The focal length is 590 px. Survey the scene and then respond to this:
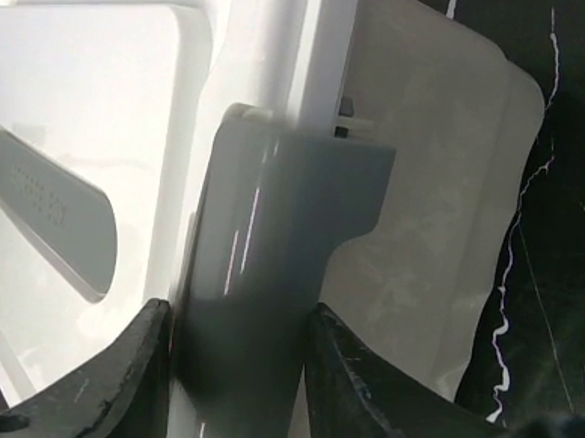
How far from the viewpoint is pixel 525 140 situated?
0.221 m

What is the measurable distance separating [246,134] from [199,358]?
51 millimetres

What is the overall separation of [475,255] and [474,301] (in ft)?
0.070

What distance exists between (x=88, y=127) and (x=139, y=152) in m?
0.040

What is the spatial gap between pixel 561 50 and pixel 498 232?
0.260ft

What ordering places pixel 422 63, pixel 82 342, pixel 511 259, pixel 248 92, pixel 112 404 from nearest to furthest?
pixel 112 404 < pixel 248 92 < pixel 422 63 < pixel 82 342 < pixel 511 259

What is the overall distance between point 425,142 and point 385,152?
4.5cm

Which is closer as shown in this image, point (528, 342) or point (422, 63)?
point (422, 63)

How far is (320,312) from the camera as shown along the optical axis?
13.0cm

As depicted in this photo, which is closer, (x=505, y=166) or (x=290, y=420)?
(x=290, y=420)

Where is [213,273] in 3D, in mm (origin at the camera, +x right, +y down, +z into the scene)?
(-17, 12, 128)

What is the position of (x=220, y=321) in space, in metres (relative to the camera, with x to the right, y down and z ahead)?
(-0.016, 0.023, 0.128)

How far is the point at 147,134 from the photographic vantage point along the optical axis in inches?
6.17

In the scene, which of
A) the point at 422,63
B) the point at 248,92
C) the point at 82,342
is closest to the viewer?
the point at 248,92

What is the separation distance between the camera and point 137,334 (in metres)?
0.113

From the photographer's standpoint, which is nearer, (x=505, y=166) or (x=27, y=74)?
(x=505, y=166)

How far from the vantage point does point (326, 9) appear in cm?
12.1

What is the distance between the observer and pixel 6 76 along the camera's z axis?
0.270m

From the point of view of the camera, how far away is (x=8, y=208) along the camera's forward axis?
0.273 metres

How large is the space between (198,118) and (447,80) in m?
0.077

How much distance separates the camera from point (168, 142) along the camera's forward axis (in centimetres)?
14.8

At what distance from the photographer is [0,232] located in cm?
28.5

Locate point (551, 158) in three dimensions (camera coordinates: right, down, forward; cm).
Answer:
(10.3, -2.4, 24.4)
